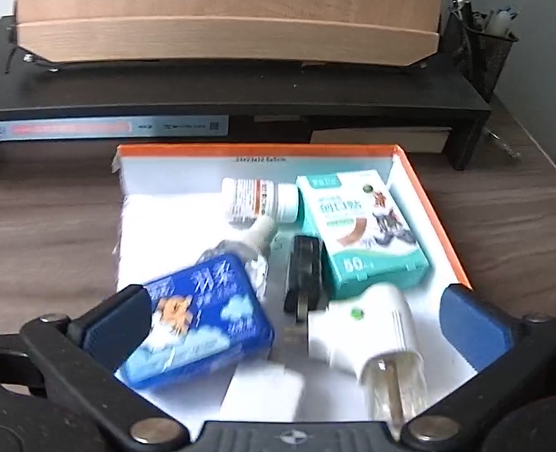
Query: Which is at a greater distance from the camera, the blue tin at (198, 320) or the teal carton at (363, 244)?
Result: teal carton
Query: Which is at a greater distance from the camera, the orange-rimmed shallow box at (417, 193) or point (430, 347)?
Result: orange-rimmed shallow box at (417, 193)
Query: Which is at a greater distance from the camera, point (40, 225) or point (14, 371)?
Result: point (40, 225)
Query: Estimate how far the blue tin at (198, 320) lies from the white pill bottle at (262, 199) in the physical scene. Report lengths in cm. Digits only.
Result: 12
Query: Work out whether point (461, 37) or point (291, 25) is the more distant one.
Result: point (461, 37)
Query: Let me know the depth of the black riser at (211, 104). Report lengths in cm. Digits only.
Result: 34
